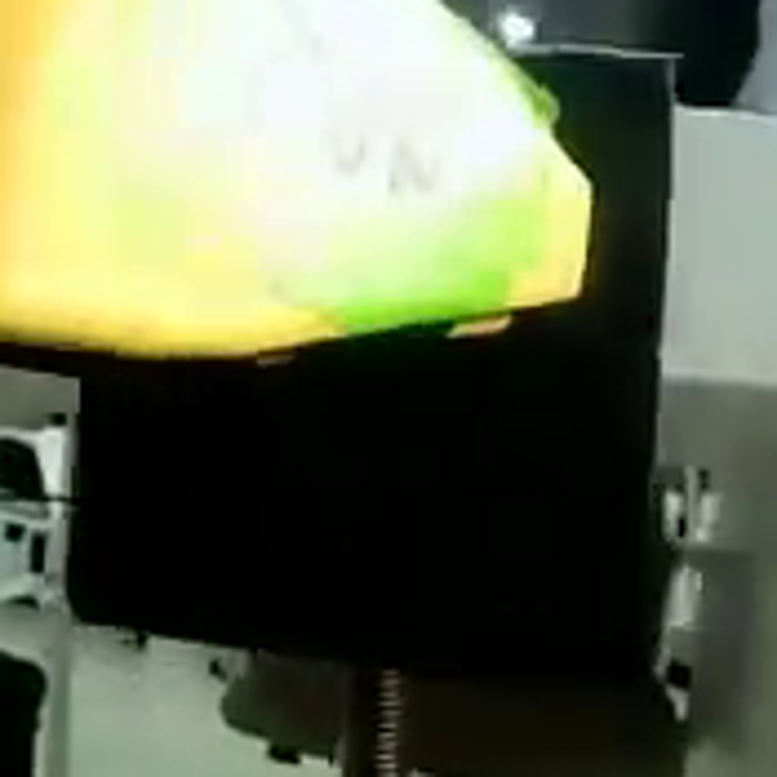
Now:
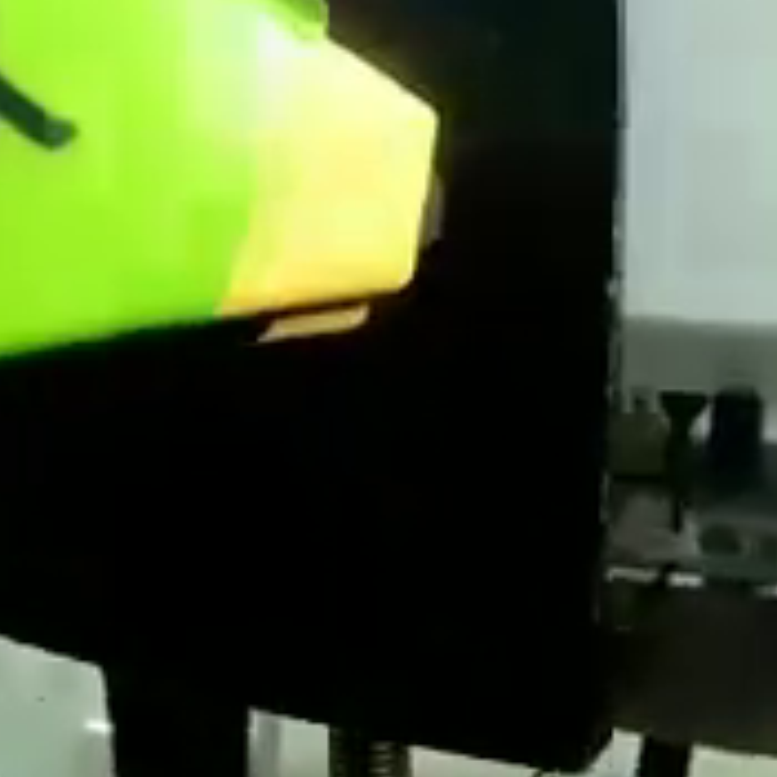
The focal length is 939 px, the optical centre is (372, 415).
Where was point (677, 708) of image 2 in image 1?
[468, 753]
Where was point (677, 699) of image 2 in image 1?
[469, 745]
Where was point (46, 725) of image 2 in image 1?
out of view
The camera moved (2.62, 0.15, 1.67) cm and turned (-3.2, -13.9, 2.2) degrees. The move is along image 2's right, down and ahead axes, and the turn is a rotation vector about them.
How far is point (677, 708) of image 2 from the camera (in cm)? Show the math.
In image 1: (468, 753)
Lens distortion: too large to triangulate
Depth ≈ 84.9 cm
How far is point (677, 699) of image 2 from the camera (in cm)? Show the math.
In image 1: (469, 745)
Lens distortion: too large to triangulate
Depth ≈ 85.4 cm
